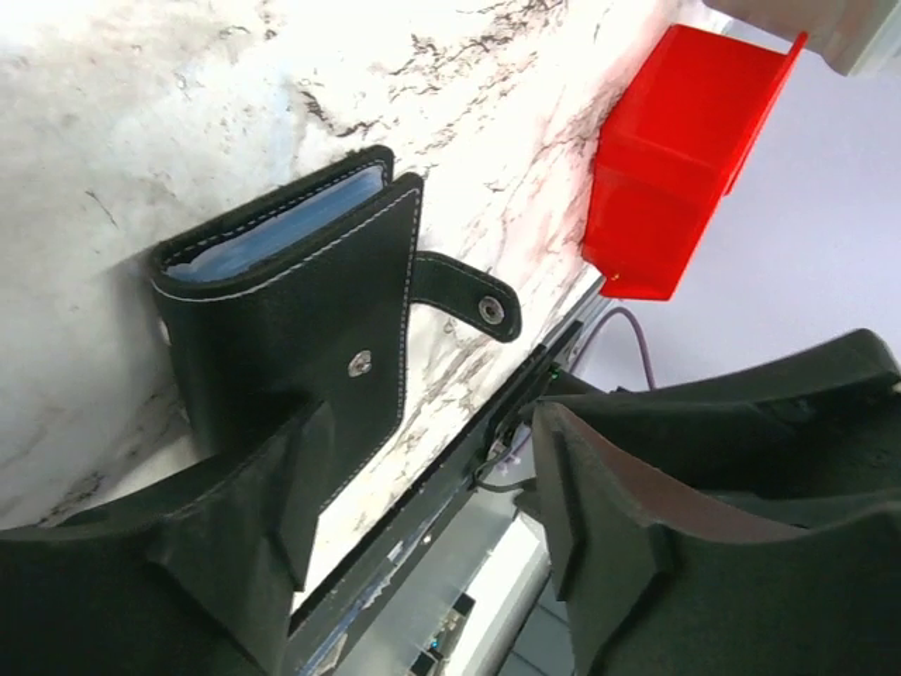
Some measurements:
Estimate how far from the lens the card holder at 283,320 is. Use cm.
11.9 centimeters

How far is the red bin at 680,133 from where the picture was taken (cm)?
31.9 centimeters

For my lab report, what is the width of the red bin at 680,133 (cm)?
8.1 centimeters

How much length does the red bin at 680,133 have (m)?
0.179 meters

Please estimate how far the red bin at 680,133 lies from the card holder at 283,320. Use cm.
28.6 centimeters

